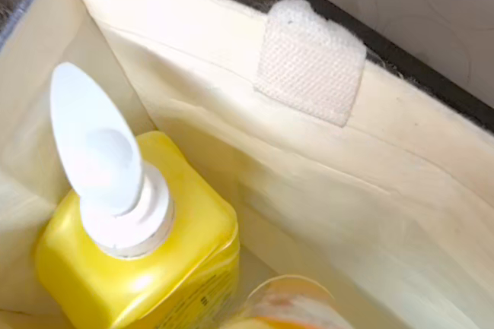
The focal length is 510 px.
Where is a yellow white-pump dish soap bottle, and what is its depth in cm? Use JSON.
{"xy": [136, 254], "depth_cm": 20.8}
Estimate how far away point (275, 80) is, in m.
0.188
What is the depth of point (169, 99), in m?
0.237
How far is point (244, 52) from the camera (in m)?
0.186
